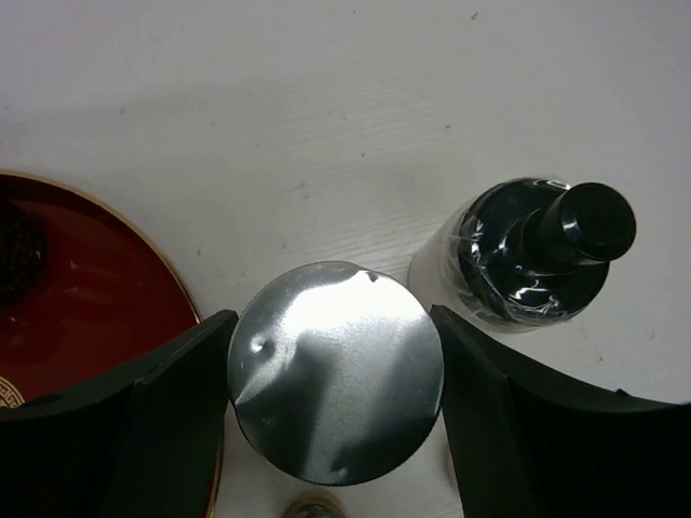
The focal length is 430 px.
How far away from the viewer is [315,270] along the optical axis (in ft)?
0.373

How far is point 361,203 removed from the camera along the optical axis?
0.274 metres

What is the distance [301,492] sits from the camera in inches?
9.49

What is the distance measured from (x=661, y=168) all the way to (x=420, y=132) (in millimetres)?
167

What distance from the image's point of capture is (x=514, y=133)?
0.943 feet

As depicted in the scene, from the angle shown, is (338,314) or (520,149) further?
(520,149)

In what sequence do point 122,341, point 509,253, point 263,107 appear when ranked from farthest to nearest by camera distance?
point 263,107 > point 122,341 > point 509,253

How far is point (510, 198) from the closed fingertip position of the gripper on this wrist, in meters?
0.078

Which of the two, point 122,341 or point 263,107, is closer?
point 122,341

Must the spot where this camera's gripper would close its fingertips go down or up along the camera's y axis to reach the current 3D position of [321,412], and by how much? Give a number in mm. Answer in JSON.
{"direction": "down", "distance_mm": 18}

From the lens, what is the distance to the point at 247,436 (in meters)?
0.102

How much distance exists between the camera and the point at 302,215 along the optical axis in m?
0.271

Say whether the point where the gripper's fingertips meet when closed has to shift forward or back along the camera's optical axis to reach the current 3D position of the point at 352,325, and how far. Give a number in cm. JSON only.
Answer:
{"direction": "back", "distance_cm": 4.0}

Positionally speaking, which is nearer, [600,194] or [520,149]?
[600,194]

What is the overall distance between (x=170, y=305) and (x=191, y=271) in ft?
0.081

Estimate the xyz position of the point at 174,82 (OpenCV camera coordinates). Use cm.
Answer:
(-11.8, -12.3, 28.6)

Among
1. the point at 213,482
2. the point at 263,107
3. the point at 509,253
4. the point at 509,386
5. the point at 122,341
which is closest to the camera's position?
the point at 509,386

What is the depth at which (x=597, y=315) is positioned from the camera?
266 mm

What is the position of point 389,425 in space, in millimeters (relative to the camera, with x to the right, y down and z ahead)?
(10, 40, 105)

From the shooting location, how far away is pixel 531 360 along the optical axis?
0.311 feet

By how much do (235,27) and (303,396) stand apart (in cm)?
28.4

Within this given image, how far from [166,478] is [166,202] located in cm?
21.2

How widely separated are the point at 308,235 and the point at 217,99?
0.372 ft

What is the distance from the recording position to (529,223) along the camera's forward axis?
14.5cm

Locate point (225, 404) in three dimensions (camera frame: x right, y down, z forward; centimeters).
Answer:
(-3.9, 4.5, 13.5)

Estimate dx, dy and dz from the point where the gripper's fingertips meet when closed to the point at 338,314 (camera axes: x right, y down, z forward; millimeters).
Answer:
(3, -6, -40)

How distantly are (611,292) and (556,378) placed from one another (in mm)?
224
